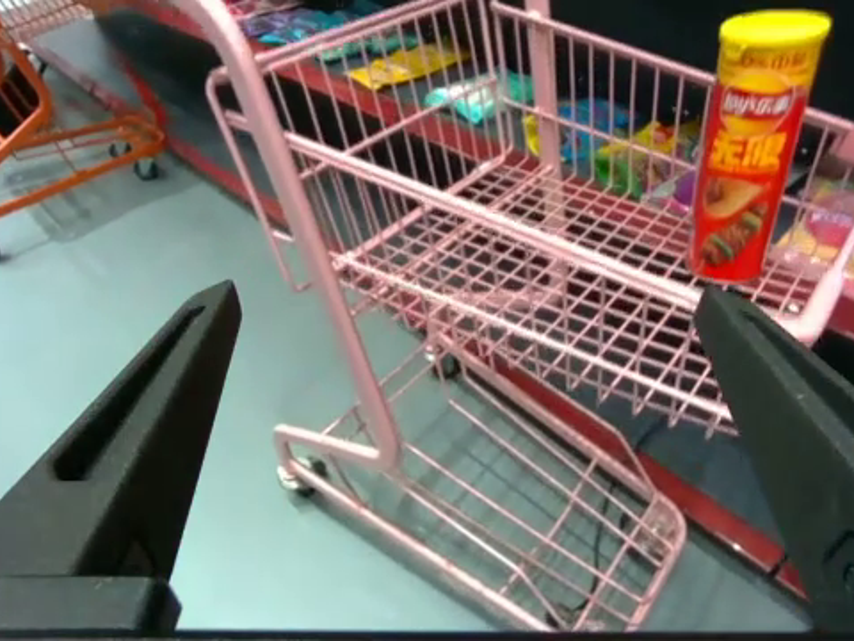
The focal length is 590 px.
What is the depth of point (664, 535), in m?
0.882
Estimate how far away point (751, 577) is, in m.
0.912
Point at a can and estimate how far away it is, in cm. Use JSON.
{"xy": [771, 38], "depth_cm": 39.6}
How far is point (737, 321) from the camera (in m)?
0.108
